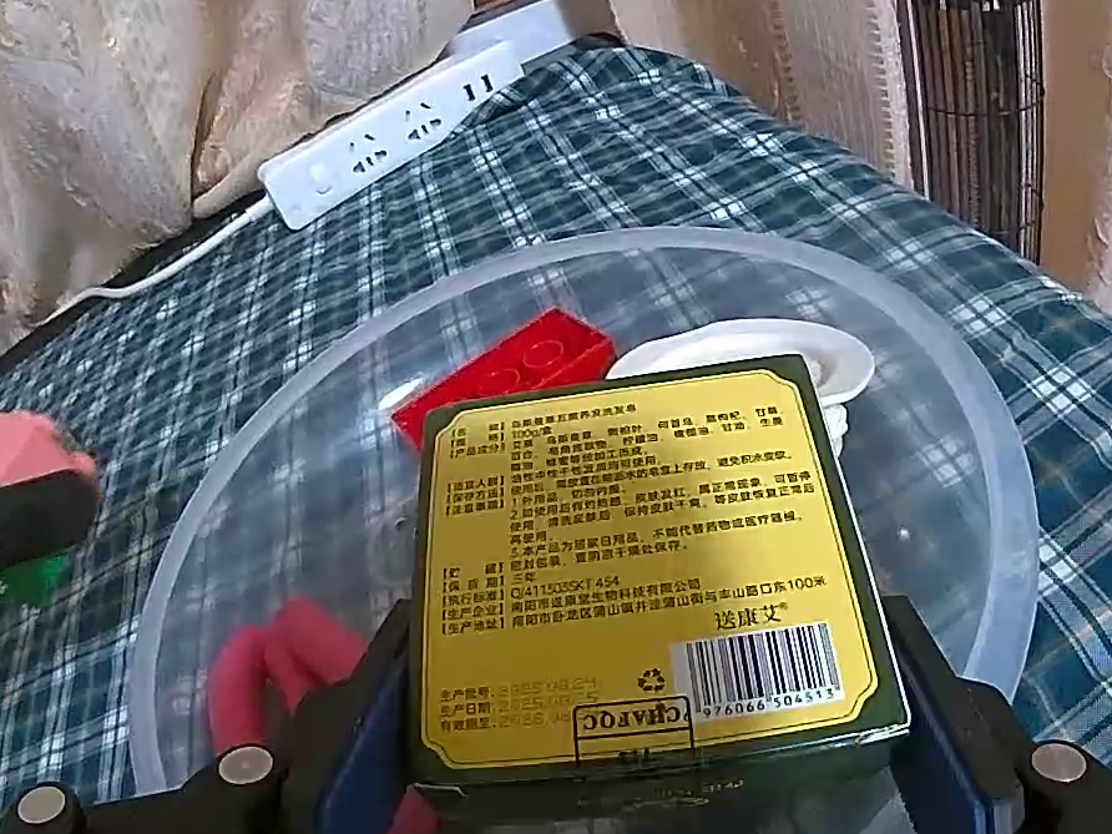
**Question:** Planning a pinch grasp: is the green-and-yellow box narrower than the 0.03 meters finger gap?
**Answer:** No

